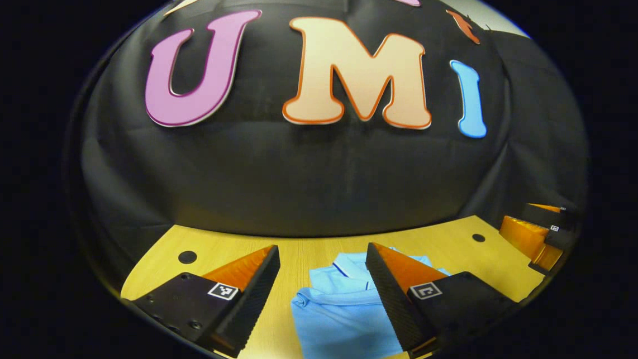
Are the camera and pixel 398,228 less than 20 cm apart?
1: No
2: Yes
1
What's the range from the camera to pixel 310,78?
1: 27.5 cm
2: 125.8 cm
3: 58.9 cm
1
What is the true 3D distance from pixel 398,228 to pixel 310,78?
1: 85.0 cm
2: 47.1 cm
2
So how far away from us is pixel 427,221 in this picture?
1: 85.8 cm
2: 46.0 cm
3: 13.2 cm
4: 24.7 cm
2
From the camera, how far is pixel 240,157?
1: 46.8 cm
2: 68.2 cm
3: 32.1 cm
3
Estimate the distance between the camera and pixel 419,225.
1: 46.1 cm
2: 19.4 cm
3: 29.9 cm
1
